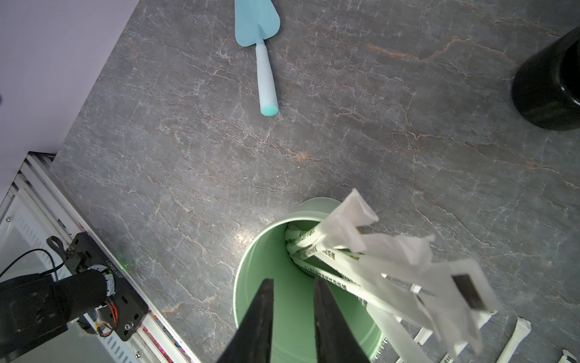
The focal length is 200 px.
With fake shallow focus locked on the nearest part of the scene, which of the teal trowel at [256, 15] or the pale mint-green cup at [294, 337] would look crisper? the pale mint-green cup
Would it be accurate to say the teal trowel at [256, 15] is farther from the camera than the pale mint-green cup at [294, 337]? yes
